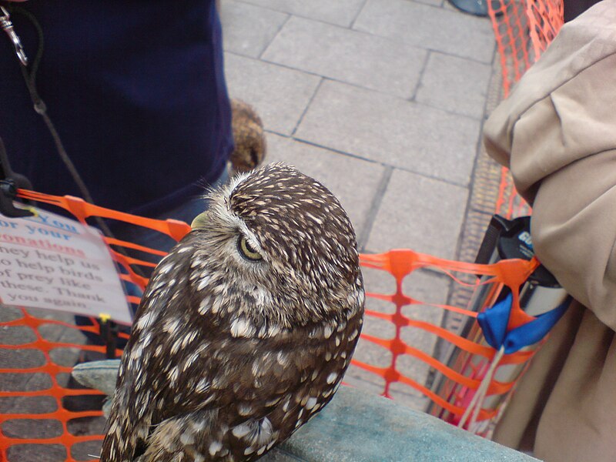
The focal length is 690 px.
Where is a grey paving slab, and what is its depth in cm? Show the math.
Position in the image: (392, 132)
Opposite edges: (309, 108), (475, 153)
Span in the image = sqrt((475 - 309)**2 + (153 - 108)**2) = 172 px
Actual span ~ 52.3 cm
Depth = focal length * actual span / span in the image = 690 * 52.3 / 172 = 209.8 cm
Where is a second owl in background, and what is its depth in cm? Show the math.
Position in the image: (246, 138)
Opposite edges: (245, 102), (247, 171)
Span in the image = sqrt((247 - 245)**2 + (171 - 102)**2) = 69 px
Actual span ~ 14.7 cm
Depth = focal length * actual span / span in the image = 690 * 14.7 / 69 = 147.0 cm
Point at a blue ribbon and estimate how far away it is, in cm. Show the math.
Position in the image: (520, 333)
Opposite edges: (481, 329), (564, 313)
Span in the image = sqrt((564 - 481)**2 + (329 - 313)**2) = 85 px
Actual span ~ 11.6 cm
Depth = focal length * actual span / span in the image = 690 * 11.6 / 85 = 94.2 cm
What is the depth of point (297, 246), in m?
0.811
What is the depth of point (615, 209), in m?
0.797
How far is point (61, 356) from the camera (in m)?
1.451
